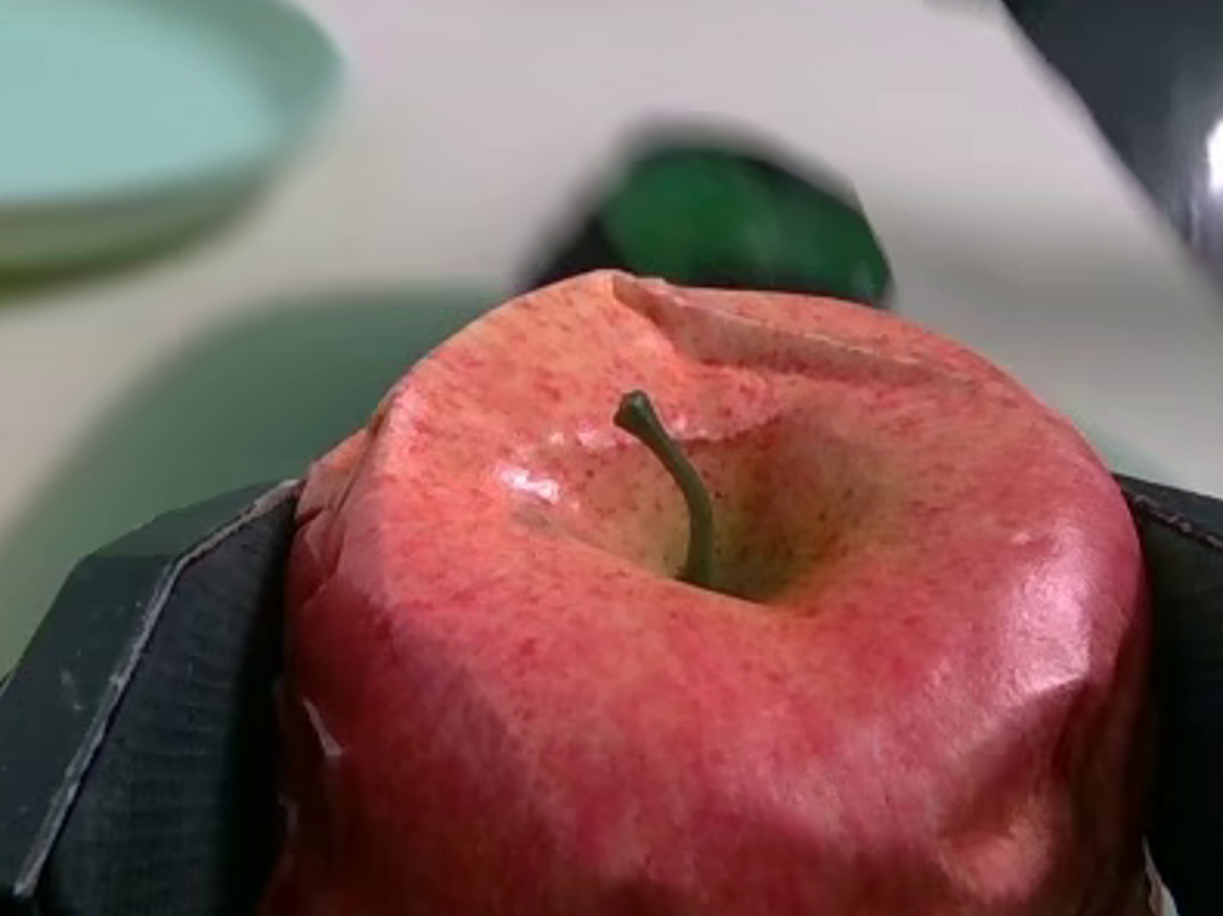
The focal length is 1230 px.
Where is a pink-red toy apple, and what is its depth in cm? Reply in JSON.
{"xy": [757, 858], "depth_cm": 6.3}
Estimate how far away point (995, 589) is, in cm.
7.6
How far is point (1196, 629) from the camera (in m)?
0.078
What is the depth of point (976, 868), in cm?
6.6
